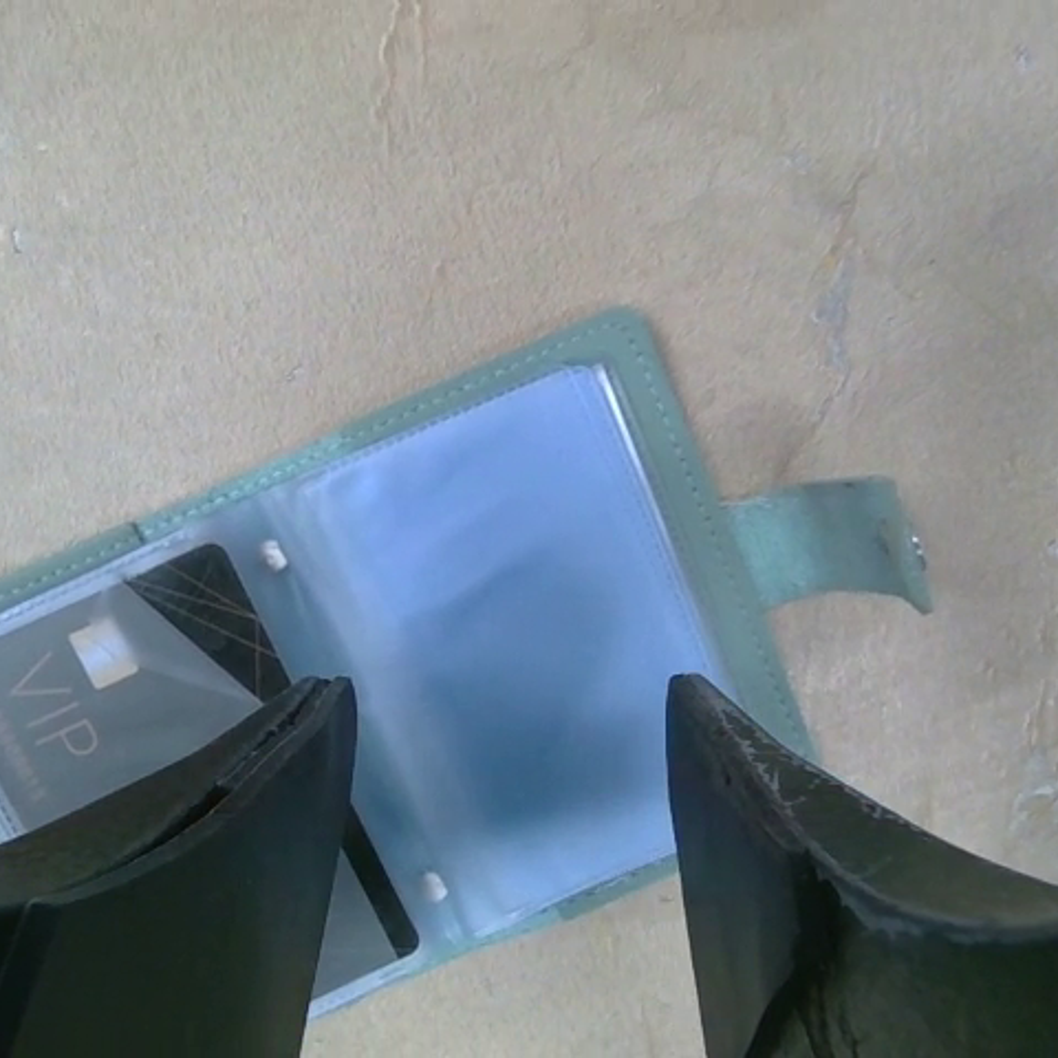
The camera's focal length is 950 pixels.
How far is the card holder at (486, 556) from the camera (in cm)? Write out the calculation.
Real size ≈ 9.9 cm
Edges: (315, 445), (528, 927)
Apparent size = √((528 − 315)² + (927 − 445)²) = 527 px
Distance = focal length × real size ÷ apparent size = 950 × 9.9 ÷ 527 = 17.8 cm
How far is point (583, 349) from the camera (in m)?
0.177
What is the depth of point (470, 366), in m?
0.177
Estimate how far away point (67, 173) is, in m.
0.170
